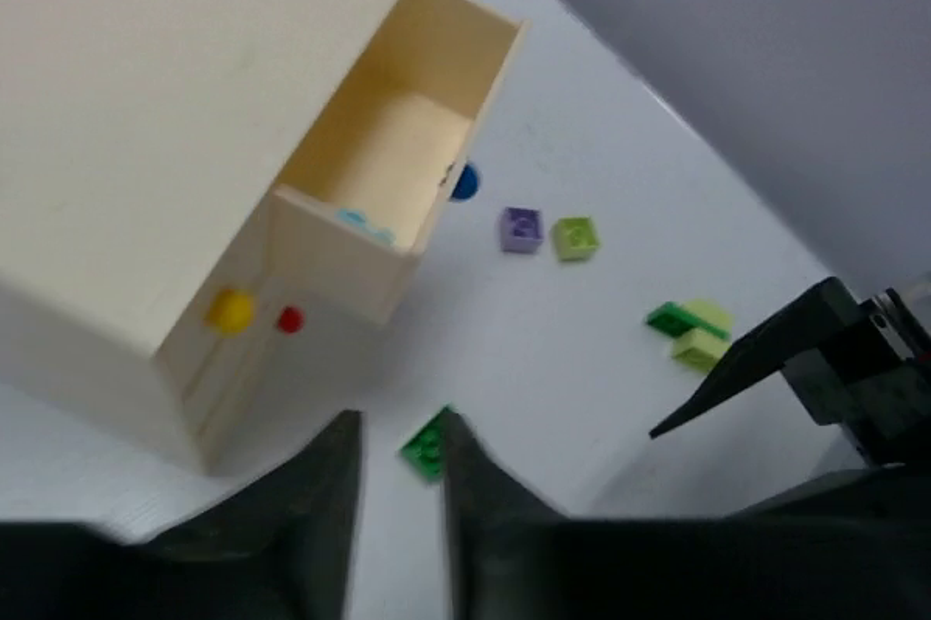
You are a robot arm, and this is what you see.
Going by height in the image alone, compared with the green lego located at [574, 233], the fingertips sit lower.
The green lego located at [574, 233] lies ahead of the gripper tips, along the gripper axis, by 347 mm.
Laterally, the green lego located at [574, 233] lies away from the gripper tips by 138 mm to the right.
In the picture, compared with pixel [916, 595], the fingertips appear higher.
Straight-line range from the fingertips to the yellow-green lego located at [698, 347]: 435 mm.
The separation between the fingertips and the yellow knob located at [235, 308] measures 123 mm.
